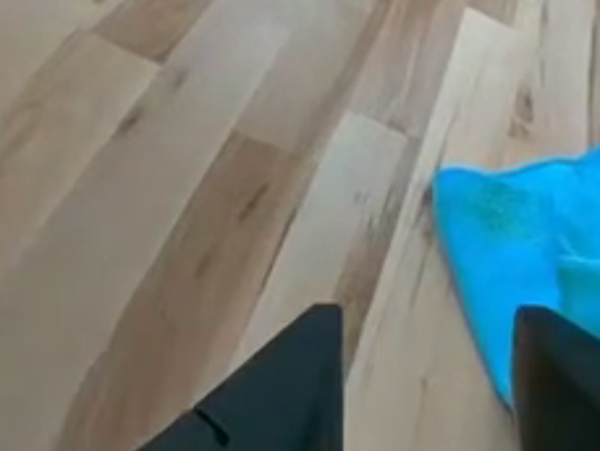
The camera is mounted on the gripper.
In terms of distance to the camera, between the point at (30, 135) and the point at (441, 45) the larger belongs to the point at (441, 45).
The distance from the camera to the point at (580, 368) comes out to 8.4 cm.
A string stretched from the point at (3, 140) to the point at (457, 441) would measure 22.1 cm.
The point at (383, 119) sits 44.1 cm from the camera.
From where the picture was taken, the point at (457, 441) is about 33.2 cm away.
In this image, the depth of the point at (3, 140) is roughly 35.9 cm.
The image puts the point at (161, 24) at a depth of 43.4 cm.
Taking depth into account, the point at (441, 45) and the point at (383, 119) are 8.9 cm apart.
